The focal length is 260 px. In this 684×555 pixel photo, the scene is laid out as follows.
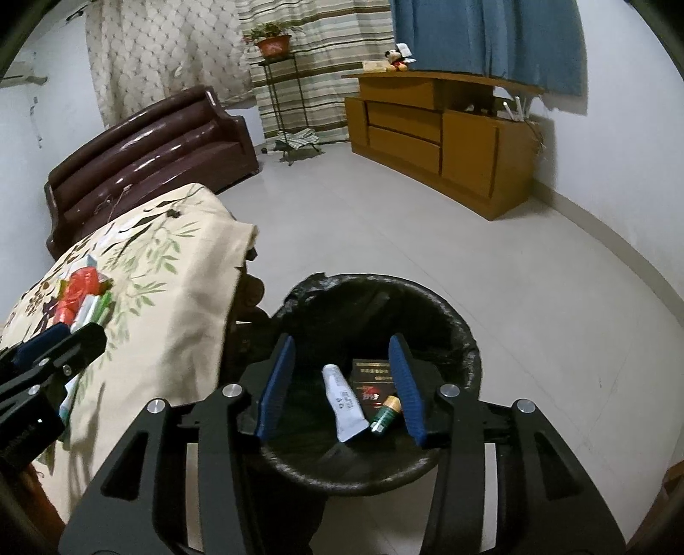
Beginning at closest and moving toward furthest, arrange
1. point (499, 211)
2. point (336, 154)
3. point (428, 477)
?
1. point (428, 477)
2. point (499, 211)
3. point (336, 154)

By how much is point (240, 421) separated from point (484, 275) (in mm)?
1023

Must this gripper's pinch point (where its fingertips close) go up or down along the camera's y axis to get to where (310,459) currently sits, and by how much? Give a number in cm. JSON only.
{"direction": "down", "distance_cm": 13.6}

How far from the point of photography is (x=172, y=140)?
1.786 meters

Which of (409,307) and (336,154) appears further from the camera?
(336,154)

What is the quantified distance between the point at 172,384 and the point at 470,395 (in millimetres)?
176

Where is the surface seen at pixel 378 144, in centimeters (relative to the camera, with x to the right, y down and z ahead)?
(24.8, -89.7, 164.0)

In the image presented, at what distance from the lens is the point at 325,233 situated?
1251 millimetres

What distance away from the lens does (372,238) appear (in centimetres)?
116.6

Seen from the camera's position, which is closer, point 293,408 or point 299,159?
point 293,408

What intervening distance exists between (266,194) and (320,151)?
82.0 centimetres

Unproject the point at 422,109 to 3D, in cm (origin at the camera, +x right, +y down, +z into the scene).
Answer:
(41.4, -86.2, 112.9)

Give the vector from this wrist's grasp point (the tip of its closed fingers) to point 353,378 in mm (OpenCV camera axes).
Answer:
(13, 91, 180)

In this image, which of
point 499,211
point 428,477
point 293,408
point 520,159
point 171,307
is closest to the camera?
point 171,307

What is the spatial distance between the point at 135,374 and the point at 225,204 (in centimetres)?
180.7

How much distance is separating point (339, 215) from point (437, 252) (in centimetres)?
55.3

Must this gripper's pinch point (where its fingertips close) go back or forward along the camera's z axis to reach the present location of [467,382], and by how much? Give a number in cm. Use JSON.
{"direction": "forward", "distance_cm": 6.5}

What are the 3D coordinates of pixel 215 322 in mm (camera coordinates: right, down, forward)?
(-109, 40, 206)

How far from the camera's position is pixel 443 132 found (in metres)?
1.092

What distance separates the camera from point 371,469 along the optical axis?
181 mm

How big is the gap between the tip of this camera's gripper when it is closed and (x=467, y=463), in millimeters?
89

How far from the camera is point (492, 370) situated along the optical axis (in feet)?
2.118

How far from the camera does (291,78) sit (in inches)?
69.10

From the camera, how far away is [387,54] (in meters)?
1.220

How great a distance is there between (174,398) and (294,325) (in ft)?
0.624

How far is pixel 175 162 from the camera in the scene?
175.1 centimetres

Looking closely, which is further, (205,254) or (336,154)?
(336,154)
